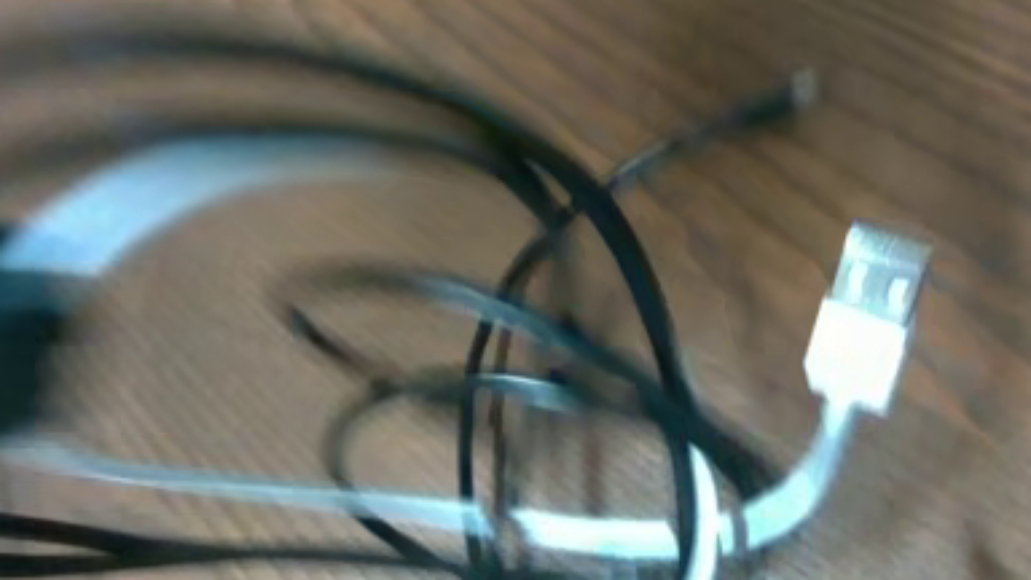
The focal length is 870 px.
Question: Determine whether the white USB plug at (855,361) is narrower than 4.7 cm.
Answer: yes

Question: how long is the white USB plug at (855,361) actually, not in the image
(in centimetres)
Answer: 5 cm

